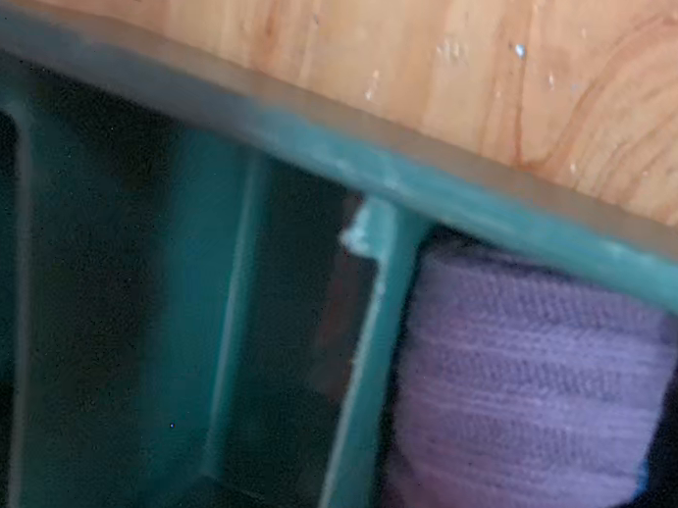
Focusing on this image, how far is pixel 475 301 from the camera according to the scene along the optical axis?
0.100 meters

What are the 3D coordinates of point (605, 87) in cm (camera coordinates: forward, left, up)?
(14.1, -5.9, 3.4)

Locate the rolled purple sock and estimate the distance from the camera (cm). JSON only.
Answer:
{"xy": [511, 482], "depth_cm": 10.1}

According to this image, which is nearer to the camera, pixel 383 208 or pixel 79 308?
pixel 383 208

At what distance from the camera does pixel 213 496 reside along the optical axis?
19.8 centimetres

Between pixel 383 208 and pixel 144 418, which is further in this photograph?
pixel 144 418

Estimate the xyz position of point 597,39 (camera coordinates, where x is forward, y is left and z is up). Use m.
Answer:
(0.140, -0.057, 0.044)

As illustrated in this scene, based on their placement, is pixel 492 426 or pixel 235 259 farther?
pixel 235 259

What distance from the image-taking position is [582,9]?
140mm

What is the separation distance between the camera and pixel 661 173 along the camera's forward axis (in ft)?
0.454

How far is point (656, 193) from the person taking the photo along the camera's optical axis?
14.0 cm

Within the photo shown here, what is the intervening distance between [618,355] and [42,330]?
9.9 cm

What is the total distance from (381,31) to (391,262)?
0.083 m

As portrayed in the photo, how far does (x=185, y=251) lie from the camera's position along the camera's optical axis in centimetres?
16.7

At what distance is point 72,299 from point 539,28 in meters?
0.107

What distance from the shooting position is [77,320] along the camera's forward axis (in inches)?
5.44

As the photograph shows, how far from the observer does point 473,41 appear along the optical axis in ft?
0.498
